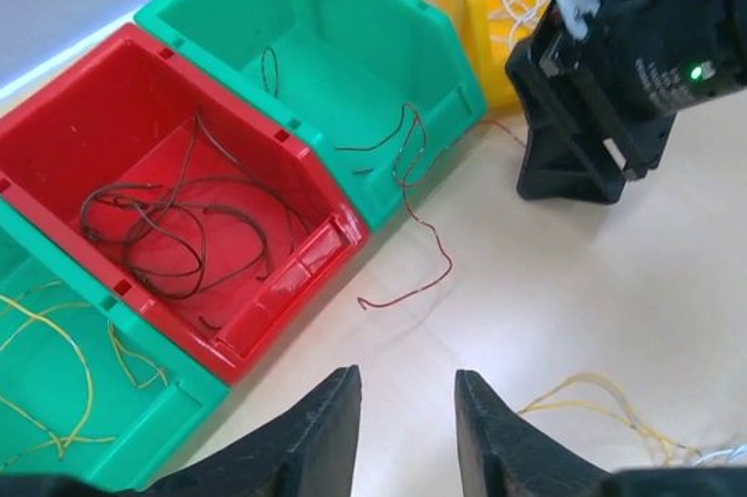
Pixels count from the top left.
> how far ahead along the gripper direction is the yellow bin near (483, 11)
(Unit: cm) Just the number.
28.2
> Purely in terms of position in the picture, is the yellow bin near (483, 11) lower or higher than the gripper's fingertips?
higher
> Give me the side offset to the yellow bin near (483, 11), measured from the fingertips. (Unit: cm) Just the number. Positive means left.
-4.2
